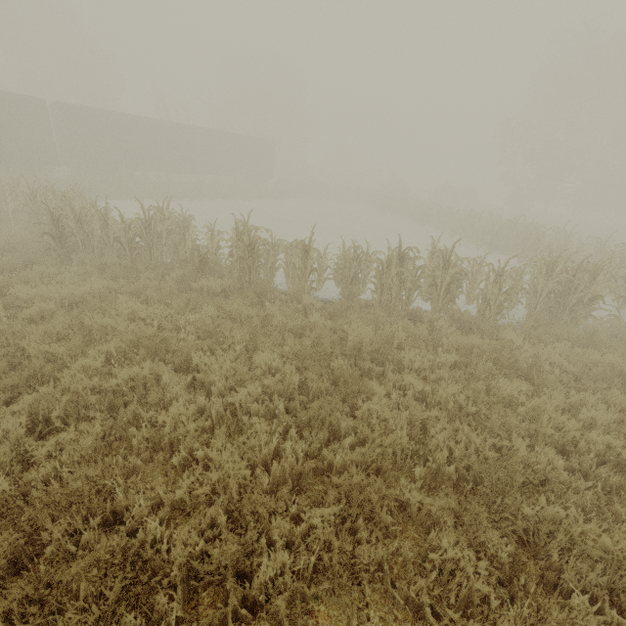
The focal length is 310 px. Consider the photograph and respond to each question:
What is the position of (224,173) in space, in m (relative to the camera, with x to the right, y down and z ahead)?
(-8.54, -13.45, 30.20)

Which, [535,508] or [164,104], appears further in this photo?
[164,104]

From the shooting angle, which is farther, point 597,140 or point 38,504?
point 597,140

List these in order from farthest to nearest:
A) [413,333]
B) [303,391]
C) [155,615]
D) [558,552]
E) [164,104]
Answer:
1. [164,104]
2. [413,333]
3. [303,391]
4. [558,552]
5. [155,615]

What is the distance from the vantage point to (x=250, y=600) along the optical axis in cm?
246

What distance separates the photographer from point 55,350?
477 centimetres

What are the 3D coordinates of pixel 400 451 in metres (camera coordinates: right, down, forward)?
(1.02, 1.62, 3.65)

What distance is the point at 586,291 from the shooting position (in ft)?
25.1

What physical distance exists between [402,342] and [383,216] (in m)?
24.7

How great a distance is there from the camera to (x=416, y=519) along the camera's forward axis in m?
3.24

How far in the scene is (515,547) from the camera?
3.01 metres

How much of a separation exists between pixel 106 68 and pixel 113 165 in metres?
28.1

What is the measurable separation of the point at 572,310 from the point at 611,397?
12.8 ft

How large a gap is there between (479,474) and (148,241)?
8.87 m

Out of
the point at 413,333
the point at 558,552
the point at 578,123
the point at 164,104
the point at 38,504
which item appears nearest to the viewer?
the point at 38,504

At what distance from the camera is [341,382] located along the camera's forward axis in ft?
14.5

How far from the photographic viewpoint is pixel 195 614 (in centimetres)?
245

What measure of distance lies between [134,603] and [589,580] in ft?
12.1

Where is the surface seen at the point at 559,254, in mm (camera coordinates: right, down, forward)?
(6140, -1447, 7781)

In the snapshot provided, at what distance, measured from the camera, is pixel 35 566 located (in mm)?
2635

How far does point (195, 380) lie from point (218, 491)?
82.1 inches

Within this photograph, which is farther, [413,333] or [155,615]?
[413,333]
